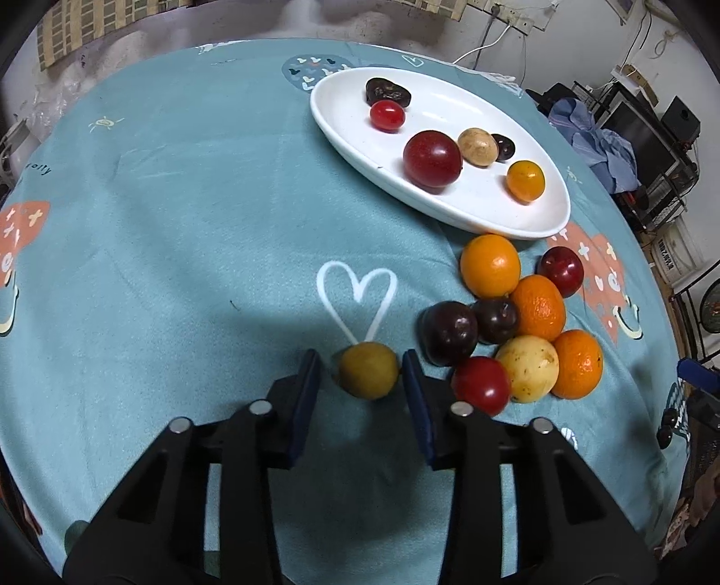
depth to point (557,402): 138 millimeters
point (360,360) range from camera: 113 millimeters
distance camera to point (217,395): 106 millimeters
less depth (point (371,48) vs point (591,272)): Point (591,272)
